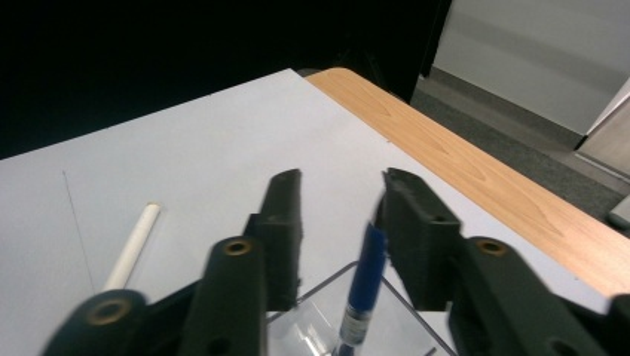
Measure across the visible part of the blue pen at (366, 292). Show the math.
Physical size ≈ 1.1 cm
Edges: (349, 288), (378, 295)
Size in the image = √((378 - 349)² + (295 - 288)²) = 30 px
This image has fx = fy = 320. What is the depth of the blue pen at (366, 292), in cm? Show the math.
Distance = focal length · physical size / size in the image = 320 · 1.1 / 30 = 11.7 cm
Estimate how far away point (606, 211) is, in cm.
112.3
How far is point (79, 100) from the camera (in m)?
0.603
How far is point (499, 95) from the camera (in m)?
1.517
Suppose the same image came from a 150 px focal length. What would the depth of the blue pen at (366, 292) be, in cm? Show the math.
Distance = focal length · physical size / size in the image = 150 · 1.1 / 30 = 5.5 cm
